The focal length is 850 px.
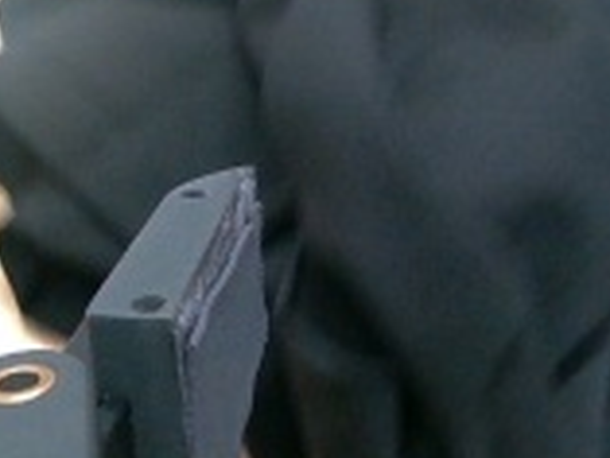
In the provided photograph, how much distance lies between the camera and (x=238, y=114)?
22.7 centimetres

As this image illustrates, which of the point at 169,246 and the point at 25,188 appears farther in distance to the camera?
the point at 25,188

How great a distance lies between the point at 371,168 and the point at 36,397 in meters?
0.137

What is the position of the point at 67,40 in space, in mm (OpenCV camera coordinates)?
(-61, -49, 224)

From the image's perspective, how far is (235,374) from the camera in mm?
94

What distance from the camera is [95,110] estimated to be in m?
0.217

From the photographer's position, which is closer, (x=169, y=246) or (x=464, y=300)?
(x=169, y=246)

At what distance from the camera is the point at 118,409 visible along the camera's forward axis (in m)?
0.076

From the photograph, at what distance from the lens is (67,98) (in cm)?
21.6

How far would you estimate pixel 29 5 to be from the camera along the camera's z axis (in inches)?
9.36

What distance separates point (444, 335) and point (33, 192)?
0.106m

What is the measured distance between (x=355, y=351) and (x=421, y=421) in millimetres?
22

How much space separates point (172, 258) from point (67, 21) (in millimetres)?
162

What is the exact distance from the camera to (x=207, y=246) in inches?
3.50

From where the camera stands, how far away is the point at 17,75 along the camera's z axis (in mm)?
217

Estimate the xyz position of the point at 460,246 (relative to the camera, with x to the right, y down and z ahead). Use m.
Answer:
(0.036, 0.004, 0.195)
